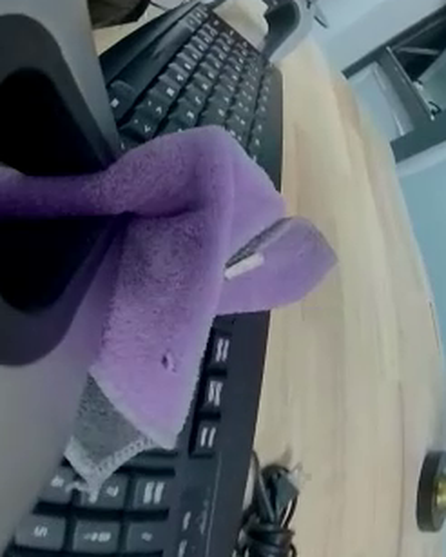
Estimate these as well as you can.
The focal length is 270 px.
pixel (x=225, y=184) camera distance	99 millimeters
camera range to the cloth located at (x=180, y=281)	103 millimeters
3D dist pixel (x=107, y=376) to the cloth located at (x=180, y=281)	44 millimeters
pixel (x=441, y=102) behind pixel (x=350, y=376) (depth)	801 millimeters
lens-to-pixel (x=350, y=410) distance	236 millimeters
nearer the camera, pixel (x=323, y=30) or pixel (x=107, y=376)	pixel (x=107, y=376)
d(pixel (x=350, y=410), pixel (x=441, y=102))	1768 millimeters
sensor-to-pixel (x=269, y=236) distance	117 millimeters
